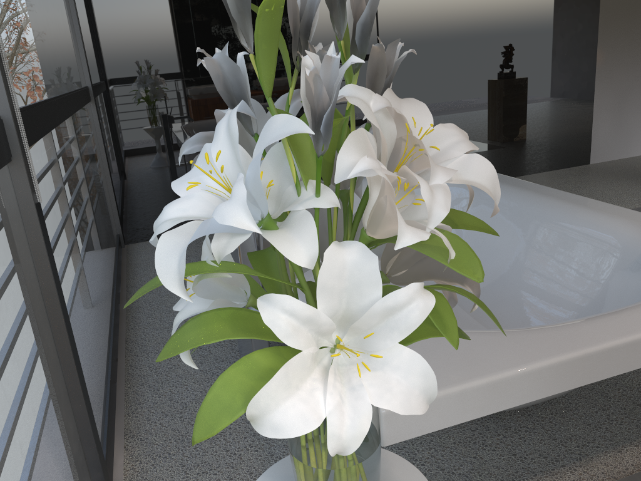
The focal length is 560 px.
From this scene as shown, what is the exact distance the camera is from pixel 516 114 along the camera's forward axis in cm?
460

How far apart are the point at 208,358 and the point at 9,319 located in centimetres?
105

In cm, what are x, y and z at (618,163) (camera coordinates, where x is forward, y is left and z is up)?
(490, -263, 63)

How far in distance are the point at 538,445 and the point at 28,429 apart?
136 cm

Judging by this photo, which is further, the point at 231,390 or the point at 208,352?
the point at 208,352

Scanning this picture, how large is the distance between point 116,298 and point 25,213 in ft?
5.45

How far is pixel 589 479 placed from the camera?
4.88 feet

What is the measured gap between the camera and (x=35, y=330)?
2.24 metres

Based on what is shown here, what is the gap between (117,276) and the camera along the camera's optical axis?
3.08m

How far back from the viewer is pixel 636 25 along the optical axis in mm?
4734

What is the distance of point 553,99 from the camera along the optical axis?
4.67 meters

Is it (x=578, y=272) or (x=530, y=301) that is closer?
(x=578, y=272)

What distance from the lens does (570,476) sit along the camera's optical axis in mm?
1501

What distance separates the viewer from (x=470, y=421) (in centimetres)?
175

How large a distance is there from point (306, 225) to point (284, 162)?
10 cm

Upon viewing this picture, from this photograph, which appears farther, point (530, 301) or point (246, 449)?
point (530, 301)

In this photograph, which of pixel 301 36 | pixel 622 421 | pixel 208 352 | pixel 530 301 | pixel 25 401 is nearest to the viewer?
pixel 301 36

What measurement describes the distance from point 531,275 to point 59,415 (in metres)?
1.89

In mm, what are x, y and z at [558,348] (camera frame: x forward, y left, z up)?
(1181, -507, -242)

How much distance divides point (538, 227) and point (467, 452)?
1.01m

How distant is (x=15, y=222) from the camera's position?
2.23 metres

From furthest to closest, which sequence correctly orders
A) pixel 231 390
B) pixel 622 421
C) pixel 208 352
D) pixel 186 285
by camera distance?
pixel 186 285 > pixel 208 352 > pixel 622 421 > pixel 231 390

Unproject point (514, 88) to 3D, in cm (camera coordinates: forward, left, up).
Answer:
(453, -158, 119)
